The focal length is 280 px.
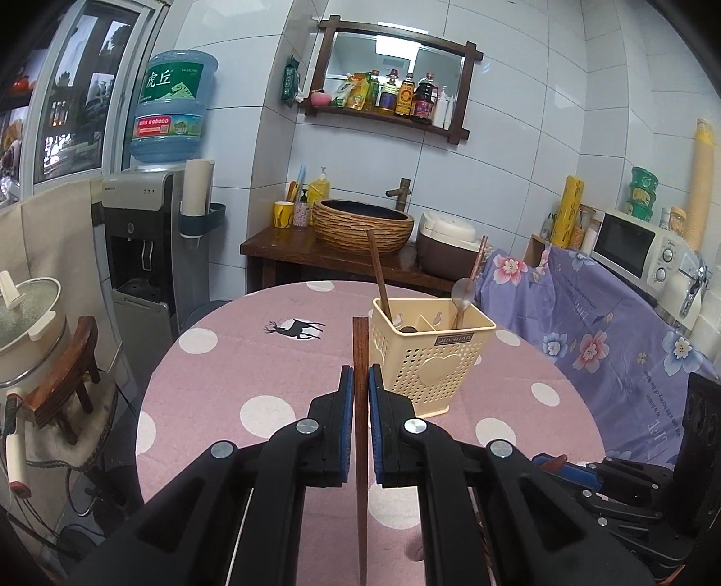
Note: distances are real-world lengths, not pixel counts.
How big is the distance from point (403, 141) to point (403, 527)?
1.320 m

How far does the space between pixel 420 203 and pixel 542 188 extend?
69.2cm

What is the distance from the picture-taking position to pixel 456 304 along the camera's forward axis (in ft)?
1.132

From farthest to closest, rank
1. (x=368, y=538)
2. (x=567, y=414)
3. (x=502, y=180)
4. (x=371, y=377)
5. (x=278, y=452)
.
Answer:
(x=502, y=180)
(x=567, y=414)
(x=368, y=538)
(x=371, y=377)
(x=278, y=452)

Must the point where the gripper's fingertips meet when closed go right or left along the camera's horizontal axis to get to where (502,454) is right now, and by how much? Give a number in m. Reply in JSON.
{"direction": "right", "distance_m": 0.040}

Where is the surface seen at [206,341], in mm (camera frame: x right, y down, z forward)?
(-261, 65, 412)

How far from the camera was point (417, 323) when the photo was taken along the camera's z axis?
1.138ft

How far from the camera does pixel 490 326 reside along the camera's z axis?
31.5cm

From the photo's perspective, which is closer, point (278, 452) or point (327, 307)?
point (278, 452)

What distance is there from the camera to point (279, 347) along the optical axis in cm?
44.3

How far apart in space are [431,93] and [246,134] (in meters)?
0.773

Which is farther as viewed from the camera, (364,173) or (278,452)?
(364,173)

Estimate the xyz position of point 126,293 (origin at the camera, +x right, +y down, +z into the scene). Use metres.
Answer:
(-0.824, -0.033, 0.710)

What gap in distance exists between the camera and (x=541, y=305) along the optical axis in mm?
921

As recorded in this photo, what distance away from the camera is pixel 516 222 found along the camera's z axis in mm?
1237

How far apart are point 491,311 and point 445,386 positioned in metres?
0.631

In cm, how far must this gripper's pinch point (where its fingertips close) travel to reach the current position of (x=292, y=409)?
24.7

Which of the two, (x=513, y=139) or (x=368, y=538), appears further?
(x=513, y=139)

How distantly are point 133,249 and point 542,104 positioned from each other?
1.909 metres

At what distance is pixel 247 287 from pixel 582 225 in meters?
1.542

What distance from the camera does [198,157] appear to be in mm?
761

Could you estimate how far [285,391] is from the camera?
1.188ft

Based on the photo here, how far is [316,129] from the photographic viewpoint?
3.555 feet

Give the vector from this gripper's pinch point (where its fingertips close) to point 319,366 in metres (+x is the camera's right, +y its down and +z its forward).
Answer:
(-0.066, 0.066, 0.292)

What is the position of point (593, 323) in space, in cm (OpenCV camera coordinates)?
(83.3, 7.7, 73.3)

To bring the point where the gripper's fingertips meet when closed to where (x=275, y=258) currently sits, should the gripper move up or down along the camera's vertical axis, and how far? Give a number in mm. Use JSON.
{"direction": "up", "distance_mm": 182}

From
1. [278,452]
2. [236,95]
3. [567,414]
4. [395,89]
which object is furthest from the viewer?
[395,89]
